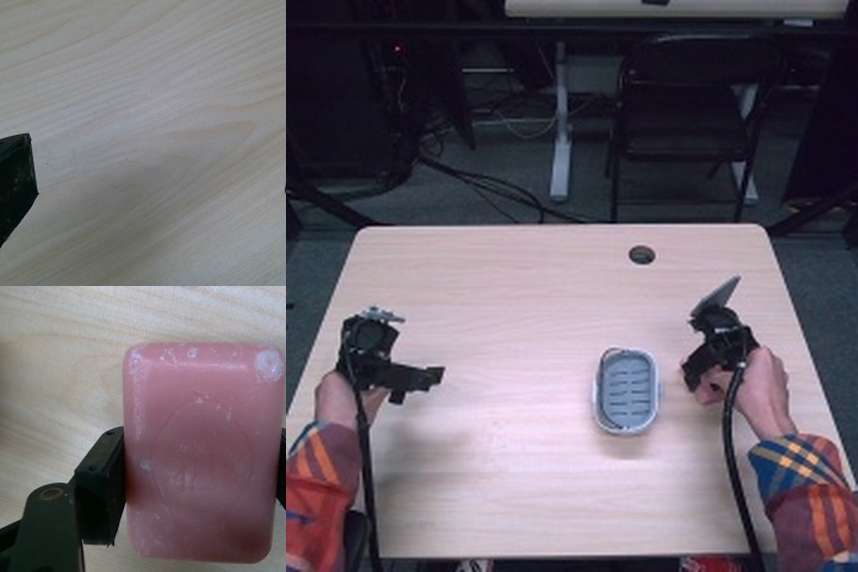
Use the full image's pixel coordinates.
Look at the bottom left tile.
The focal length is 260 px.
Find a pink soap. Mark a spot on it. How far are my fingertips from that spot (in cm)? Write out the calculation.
Where the fingertips would meet: at (196, 443), depth ≈ 11.2 cm
Pink soap: at (204, 452), depth ≈ 7.8 cm
Forward = object depth - fingertip depth = 7.8 - 11.2 = -3.4 cm
Right of the fingertips ≈ 0.0 cm
Down from the fingertips ≈ 0.1 cm
Distance = √(forward² + right² + down²) = √((-3.4)² + 0.0² + 0.1²) = 3.4 cm
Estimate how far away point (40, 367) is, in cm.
11.4
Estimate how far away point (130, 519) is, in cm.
8.7
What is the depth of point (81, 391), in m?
0.115
